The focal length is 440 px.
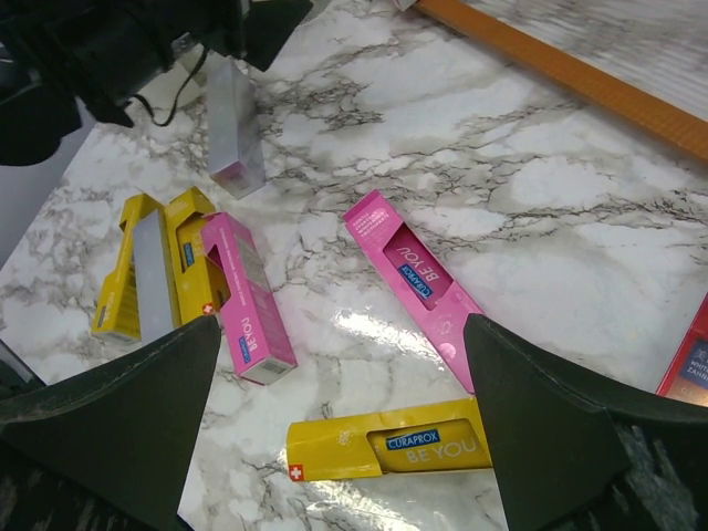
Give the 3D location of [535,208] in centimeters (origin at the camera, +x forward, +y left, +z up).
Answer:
(30.4, -12.6, 4.2)

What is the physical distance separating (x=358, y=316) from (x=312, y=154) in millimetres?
186

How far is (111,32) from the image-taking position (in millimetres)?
285

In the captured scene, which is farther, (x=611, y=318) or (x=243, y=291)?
(x=243, y=291)

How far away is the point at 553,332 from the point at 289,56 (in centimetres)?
44.1

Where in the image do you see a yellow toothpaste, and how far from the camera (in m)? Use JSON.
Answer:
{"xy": [387, 441], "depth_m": 0.253}

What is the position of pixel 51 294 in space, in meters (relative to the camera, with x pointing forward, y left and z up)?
(0.554, 0.394, -0.035)

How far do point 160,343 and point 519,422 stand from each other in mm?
92

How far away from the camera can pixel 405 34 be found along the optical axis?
44.4cm

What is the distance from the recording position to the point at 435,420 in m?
0.242

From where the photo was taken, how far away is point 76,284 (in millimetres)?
536

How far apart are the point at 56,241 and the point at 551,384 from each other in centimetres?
69.7

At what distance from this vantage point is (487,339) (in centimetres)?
12.3

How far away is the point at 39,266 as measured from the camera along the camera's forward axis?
0.600 meters

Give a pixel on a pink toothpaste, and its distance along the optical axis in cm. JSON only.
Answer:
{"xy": [415, 281], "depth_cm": 29.0}

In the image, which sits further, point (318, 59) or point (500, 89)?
point (318, 59)

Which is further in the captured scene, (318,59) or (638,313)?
(318,59)

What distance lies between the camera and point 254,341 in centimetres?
32.2

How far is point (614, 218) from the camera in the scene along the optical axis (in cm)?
27.7
